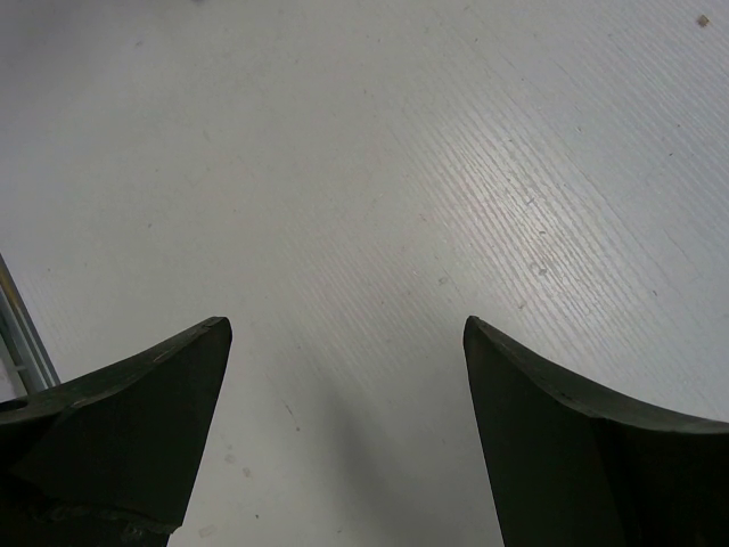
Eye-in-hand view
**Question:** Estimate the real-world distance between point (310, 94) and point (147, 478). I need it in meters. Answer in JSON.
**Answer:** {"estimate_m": 0.265}

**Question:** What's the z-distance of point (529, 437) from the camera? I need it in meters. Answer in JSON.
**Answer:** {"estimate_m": 0.094}

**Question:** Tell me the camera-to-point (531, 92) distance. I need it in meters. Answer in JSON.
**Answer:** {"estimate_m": 0.259}

